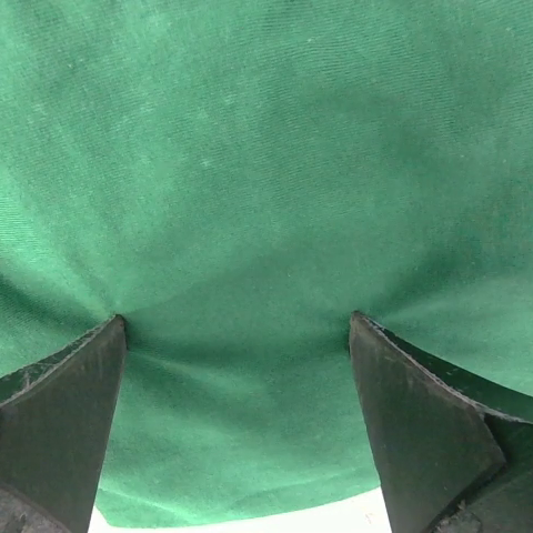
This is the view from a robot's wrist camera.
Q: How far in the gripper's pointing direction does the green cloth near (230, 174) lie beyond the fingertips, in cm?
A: ~1.8 centimeters
